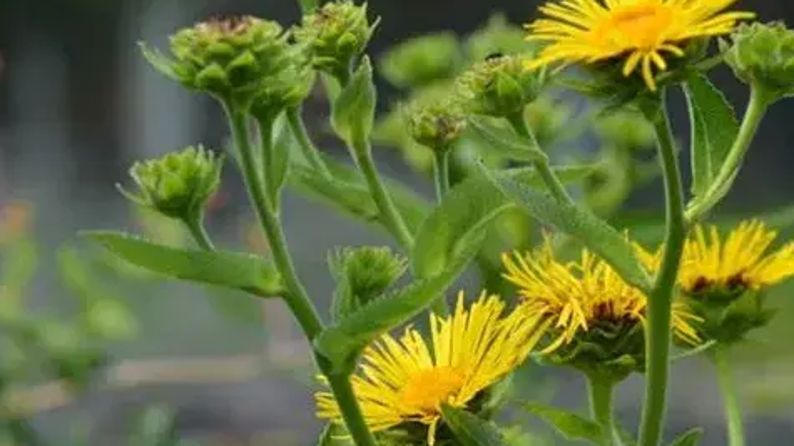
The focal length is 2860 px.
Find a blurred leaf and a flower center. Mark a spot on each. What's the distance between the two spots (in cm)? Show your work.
Blurred leaf: pixel (196, 264), depth ~ 83.4 cm
Flower center: pixel (637, 25), depth ~ 82.1 cm
Difference in the image plane ~ 14.5 cm
Depth difference = 83.4 - 82.1 = 1.3 cm
Total distance = sqrt(difference in the image plane**2 + depth difference**2) = sqrt(14.5**2 + 1.3**2) = 14.6 cm
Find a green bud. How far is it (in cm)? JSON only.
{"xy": [226, 57], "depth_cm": 82.1}
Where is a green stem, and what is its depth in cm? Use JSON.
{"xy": [654, 341], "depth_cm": 84.0}
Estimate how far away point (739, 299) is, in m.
1.010
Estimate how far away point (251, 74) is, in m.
0.823
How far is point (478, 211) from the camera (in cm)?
86.2
